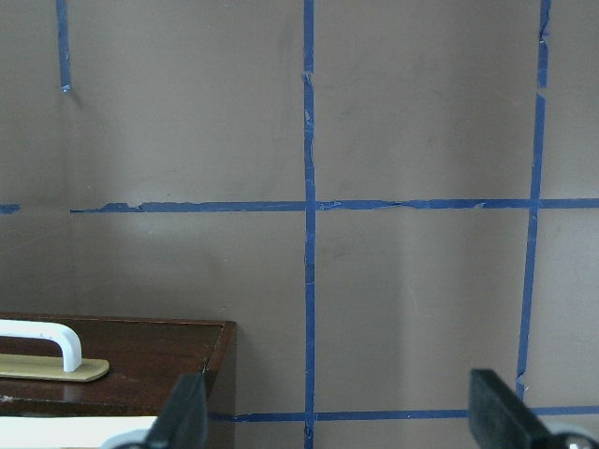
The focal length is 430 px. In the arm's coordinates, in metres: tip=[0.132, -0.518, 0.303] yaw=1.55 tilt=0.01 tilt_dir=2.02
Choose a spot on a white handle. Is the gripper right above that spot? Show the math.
White handle: pixel (61, 334)
Spot straight below the gripper: (311, 254)
Offset right in the image ≈ -0.182 m
Offset up in the image ≈ -0.030 m
Image right, in the arm's axes = (cos(yaw), sin(yaw)) = (cos(1.55), sin(1.55)) = (0.021, 1.000)
Image up, in the arm's axes = (-sin(yaw), cos(yaw)) = (-1.000, 0.021)
Move = offset right * image right + offset up * image up = -0.182 * (0.021, 1.000) + (-0.030) * (-1.000, 0.021) = (0.026, -0.183) m
Goal = tip + move = (0.132, -0.518) + (0.026, -0.183) = (0.158, -0.701) m
Length of the move = sqrt(0.026^2 + (-0.183)^2) = 0.185 m
Lined up (within 0.02 m)? 0.185 >= 0.02, so no
